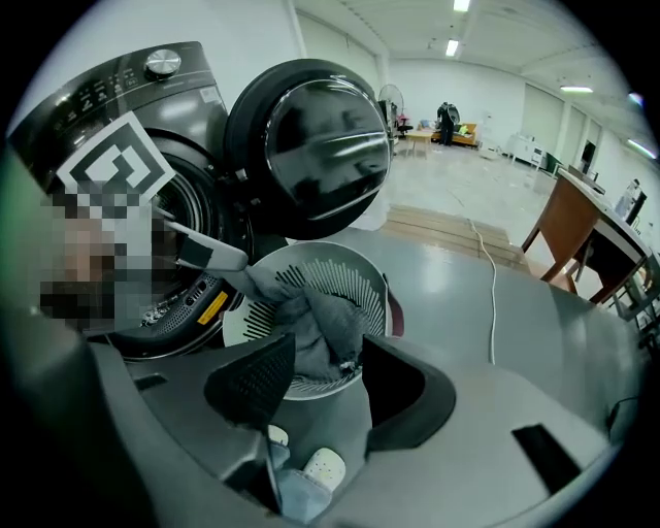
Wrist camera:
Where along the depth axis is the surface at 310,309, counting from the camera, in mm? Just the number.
428
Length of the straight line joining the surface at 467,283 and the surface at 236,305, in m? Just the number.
0.817
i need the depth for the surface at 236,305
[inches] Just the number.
14.8
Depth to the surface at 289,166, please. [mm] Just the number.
269
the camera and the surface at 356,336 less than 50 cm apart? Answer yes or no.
Yes.
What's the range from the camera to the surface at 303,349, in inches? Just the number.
13.9
